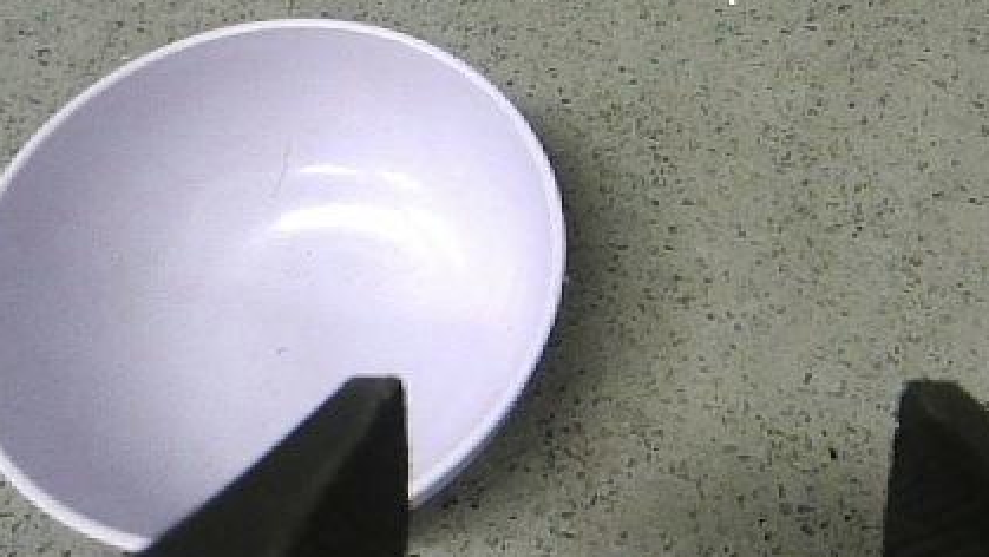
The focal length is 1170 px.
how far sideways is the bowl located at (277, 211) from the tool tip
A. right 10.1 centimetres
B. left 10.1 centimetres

B.

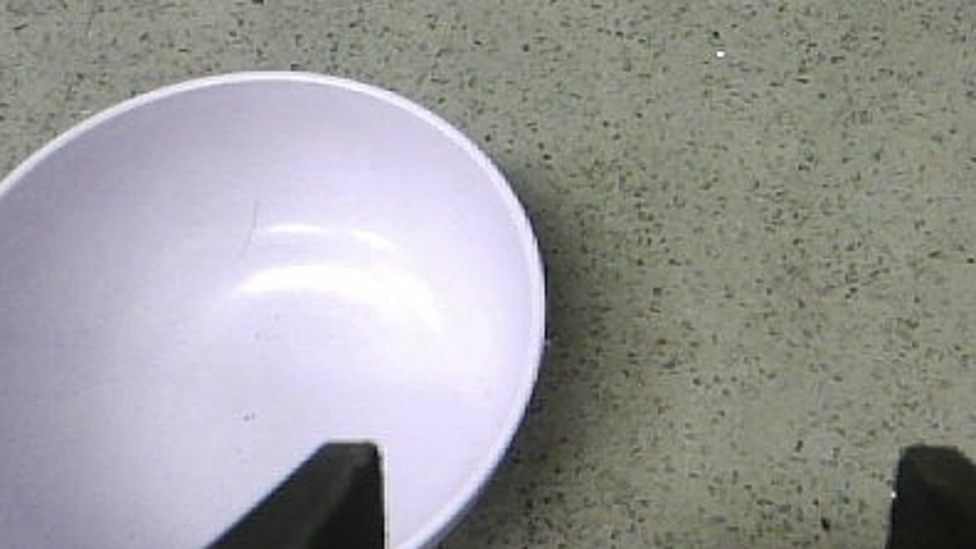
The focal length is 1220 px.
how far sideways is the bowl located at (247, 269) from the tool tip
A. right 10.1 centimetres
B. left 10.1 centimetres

B.

